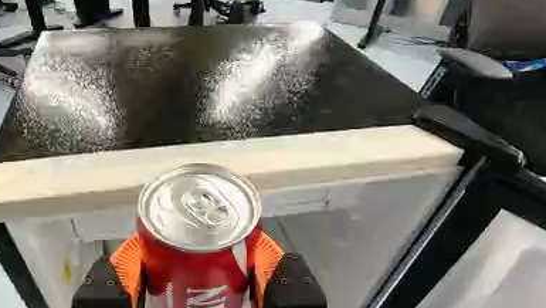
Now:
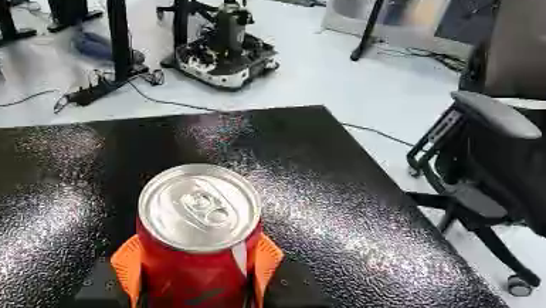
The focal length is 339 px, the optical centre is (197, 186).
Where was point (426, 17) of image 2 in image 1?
[429, 7]
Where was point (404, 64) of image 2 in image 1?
[411, 51]
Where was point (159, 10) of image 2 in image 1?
[176, 7]
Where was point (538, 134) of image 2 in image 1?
[509, 75]
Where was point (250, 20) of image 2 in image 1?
[262, 10]
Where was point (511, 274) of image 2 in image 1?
hidden
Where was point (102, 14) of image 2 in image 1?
[123, 11]
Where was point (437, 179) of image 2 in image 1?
hidden
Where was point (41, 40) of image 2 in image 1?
[68, 35]
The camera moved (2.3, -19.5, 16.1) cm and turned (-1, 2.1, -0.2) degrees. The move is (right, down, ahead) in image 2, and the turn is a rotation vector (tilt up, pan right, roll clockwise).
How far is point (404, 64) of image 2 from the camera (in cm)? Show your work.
Match in image 1: (411, 51)
Lens distortion: small
Corrected for the turn = (411, 51) rotated by (1, -2.1, 0.2) degrees = (396, 48)
Disparity in y = 48 - 64 = -16 px
Pixels from centre = 48 - 186 = -138 px
Depth = (focal length * move down - pixels from centre * move ahead) / disparity = (339 * (-19.5) - (-138) * 16.1) / (-16) = (-6610.5 - (-2221.8)) / (-16) = -4388.7 / (-16) = 274.3 cm
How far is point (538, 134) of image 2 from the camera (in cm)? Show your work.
Match in image 1: (509, 75)
Lens distortion: too large to triangulate
Depth by eye ≈ 77.3 cm
